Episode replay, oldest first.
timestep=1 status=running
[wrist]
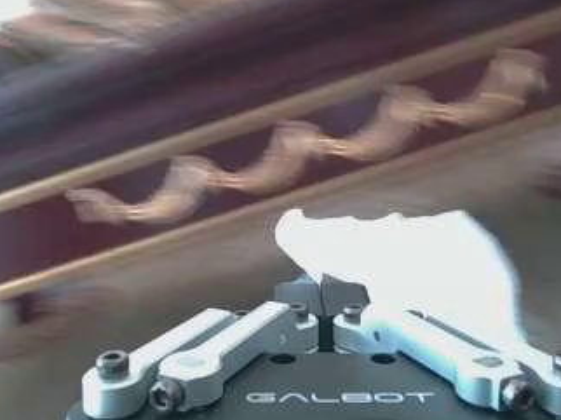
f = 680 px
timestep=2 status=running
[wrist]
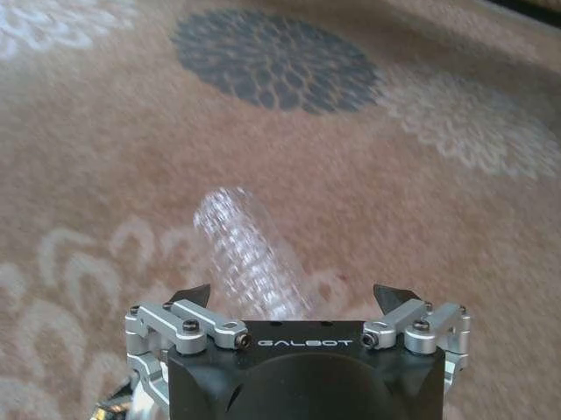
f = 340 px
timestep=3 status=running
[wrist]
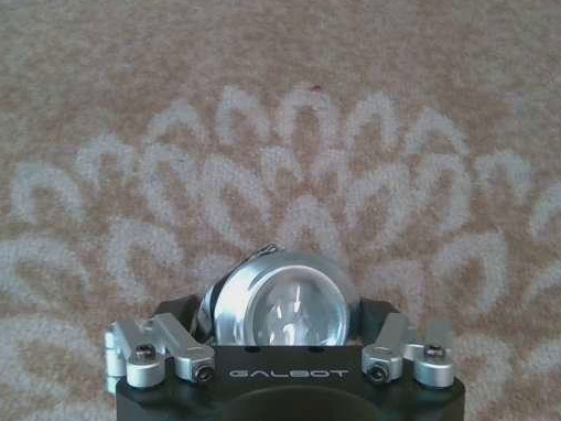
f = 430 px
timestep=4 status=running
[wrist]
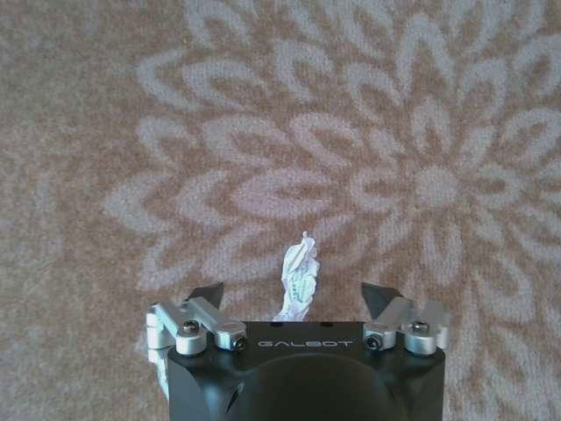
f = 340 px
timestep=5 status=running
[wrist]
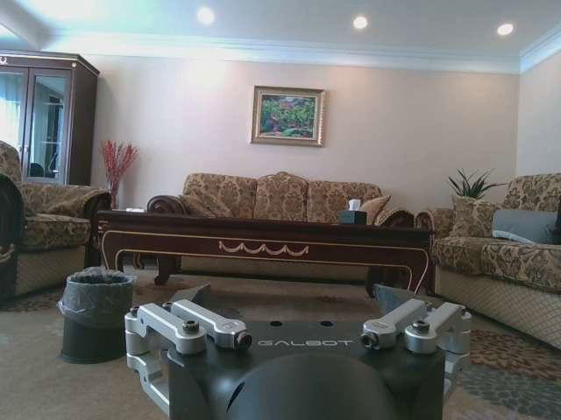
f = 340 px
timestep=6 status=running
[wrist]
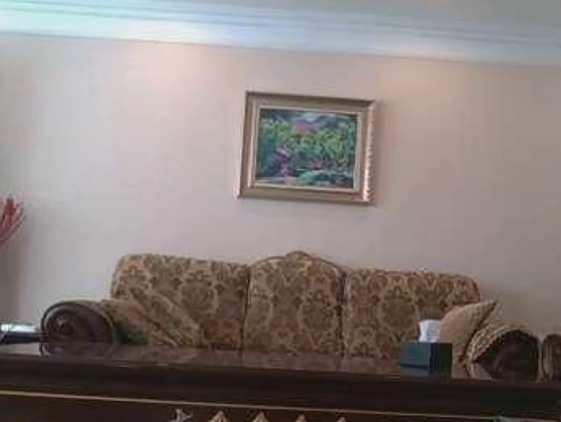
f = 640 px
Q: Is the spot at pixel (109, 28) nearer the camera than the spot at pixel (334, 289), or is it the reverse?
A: the spot at pixel (334, 289)
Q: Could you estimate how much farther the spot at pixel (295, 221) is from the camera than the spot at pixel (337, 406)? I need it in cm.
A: 210 centimeters
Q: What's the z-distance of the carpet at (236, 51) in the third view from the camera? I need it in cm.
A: 32 centimeters
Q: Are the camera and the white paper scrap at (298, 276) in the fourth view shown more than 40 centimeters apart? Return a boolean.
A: false
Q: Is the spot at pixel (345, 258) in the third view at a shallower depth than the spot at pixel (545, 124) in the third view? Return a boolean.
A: true
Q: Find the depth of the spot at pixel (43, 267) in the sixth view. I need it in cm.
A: 367 centimeters
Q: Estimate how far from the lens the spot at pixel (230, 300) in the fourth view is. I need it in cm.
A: 24 centimeters
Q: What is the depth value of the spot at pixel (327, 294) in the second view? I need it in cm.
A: 29 centimeters
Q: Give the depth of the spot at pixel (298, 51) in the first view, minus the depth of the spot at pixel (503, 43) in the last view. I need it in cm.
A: -325 centimeters
